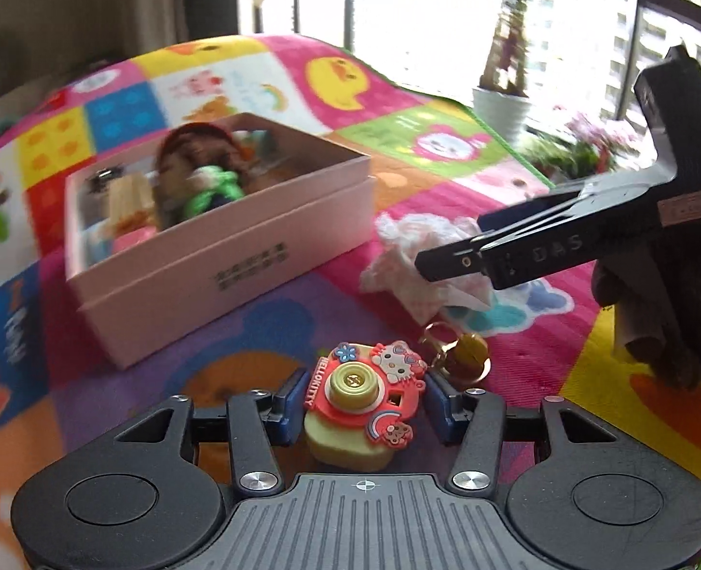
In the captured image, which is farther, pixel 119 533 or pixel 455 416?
pixel 455 416

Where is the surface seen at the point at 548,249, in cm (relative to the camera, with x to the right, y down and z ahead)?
(7.9, -1.4, 12.8)

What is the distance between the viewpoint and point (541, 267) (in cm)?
13.1

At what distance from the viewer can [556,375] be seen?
0.178 meters

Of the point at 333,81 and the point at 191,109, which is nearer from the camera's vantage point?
the point at 191,109

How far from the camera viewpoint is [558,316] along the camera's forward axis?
8.37 inches

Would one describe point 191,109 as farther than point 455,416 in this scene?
Yes

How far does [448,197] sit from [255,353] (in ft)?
0.770

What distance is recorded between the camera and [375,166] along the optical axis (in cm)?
38.3

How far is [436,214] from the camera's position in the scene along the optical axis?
305 millimetres

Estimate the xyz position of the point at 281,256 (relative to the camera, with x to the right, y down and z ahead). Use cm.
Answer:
(-4.3, -1.7, 22.0)

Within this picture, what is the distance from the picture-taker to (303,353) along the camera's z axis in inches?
7.65

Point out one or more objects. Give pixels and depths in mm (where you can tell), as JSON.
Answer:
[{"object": "brown-haired doll", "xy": [190, 167]}, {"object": "gold clasp", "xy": [462, 353], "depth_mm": 174}, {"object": "potted plant", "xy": [501, 99], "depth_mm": 1322}, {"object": "open pink box", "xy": [227, 254], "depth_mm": 193}]

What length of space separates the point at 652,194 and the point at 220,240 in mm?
211

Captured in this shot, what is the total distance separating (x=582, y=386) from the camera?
0.560 feet

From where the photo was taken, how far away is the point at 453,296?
19.1cm

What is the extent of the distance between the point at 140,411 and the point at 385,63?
279.0 cm

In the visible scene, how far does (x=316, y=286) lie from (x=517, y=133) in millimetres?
1626
